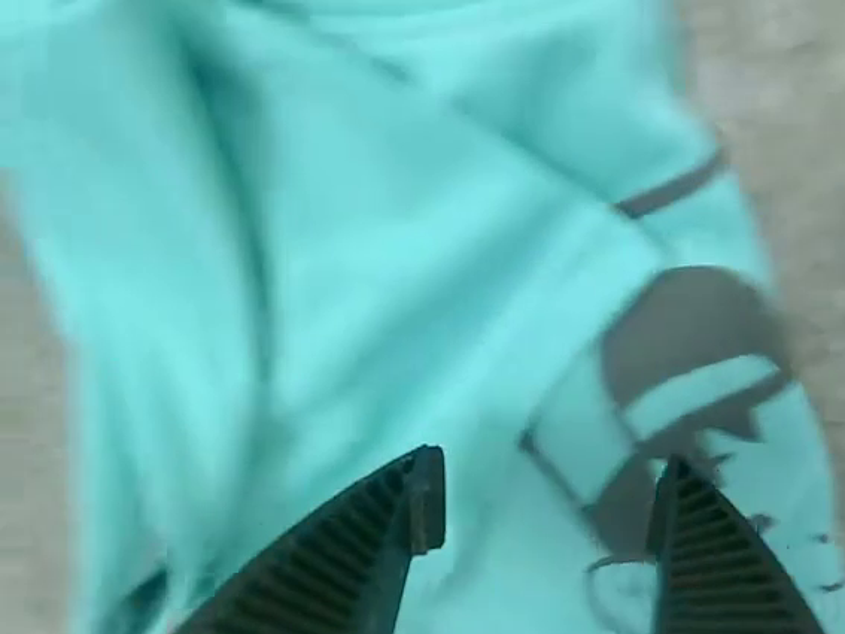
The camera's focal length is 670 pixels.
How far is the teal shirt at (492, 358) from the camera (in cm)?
13.7
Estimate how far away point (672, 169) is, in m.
0.12
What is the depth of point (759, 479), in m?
0.14
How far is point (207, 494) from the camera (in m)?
0.14
